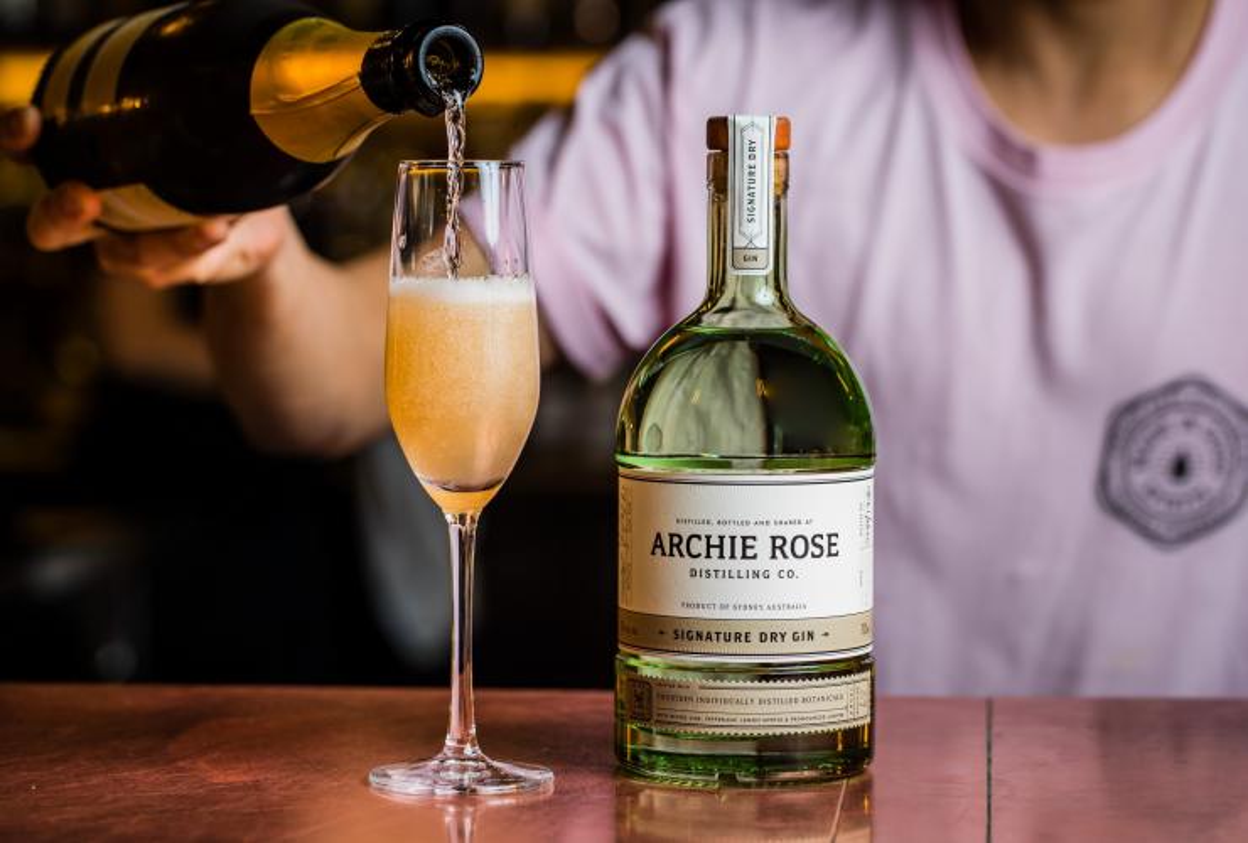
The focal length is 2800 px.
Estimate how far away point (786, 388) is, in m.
0.988
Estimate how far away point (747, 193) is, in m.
0.981
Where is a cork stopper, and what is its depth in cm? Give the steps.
Pixel: (722, 134)
Edges: (707, 134), (788, 134)
Apparent span = 788 − 707 = 81 px
True span ≈ 2.8 cm
Depth = focal length × true span / apparent span = 2800 × 2.8 / 81 = 96.8 cm
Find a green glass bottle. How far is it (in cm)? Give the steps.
Pixel: (742, 515)
Edges: (742, 783), (747, 115)
Apparent span = √((747 − 742)² + (783 − 115)²) = 668 px
True span ≈ 23.5 cm
Depth = focal length × true span / apparent span = 2800 × 23.5 / 668 = 98.5 cm
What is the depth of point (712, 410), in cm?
98.8
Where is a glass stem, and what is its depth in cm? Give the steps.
Pixel: (461, 638)
Edges: (461, 757), (462, 513)
Apparent span = √((462 − 461)² + (757 − 513)²) = 244 px
True span ≈ 8.8 cm
Depth = focal length × true span / apparent span = 2800 × 8.8 / 244 = 101.0 cm
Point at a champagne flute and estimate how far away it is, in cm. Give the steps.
Pixel: (461, 408)
Edges: (461, 166), (461, 793)
Apparent span = 793 − 166 = 627 px
True span ≈ 22.6 cm
Depth = focal length × true span / apparent span = 2800 × 22.6 / 627 = 100.9 cm
